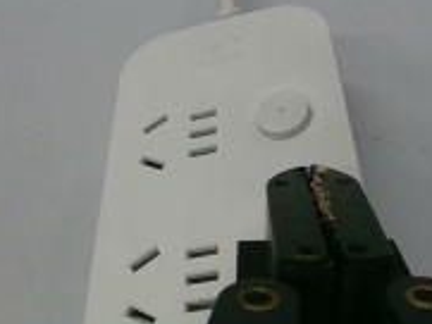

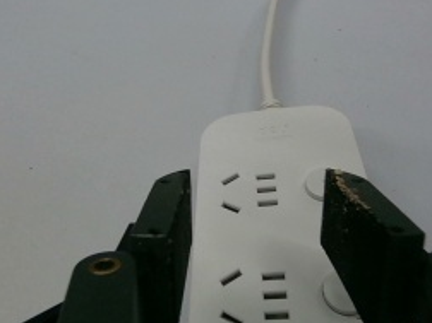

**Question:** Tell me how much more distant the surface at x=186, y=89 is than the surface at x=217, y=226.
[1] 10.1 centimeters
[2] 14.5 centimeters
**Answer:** 1

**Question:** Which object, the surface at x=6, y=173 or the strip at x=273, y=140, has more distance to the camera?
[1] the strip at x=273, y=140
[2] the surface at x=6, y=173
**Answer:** 2

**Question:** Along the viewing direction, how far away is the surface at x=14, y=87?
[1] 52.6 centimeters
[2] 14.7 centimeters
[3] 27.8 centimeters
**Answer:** 3

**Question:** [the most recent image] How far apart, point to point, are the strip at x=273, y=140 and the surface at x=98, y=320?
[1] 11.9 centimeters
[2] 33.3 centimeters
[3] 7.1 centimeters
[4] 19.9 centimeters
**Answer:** 1

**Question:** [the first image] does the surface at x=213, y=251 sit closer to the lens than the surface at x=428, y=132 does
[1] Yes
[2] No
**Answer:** 1

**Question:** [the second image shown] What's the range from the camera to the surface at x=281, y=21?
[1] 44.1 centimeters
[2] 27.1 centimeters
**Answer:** 2

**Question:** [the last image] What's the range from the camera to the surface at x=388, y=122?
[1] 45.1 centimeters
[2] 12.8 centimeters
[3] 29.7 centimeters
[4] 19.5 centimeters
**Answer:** 4

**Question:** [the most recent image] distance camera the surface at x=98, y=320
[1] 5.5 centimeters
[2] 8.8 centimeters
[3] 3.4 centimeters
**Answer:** 1

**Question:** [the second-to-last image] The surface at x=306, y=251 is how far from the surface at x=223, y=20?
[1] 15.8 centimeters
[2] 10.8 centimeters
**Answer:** 2

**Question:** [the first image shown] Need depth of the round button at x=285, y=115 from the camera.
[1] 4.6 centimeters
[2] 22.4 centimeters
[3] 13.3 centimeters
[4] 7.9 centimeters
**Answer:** 3

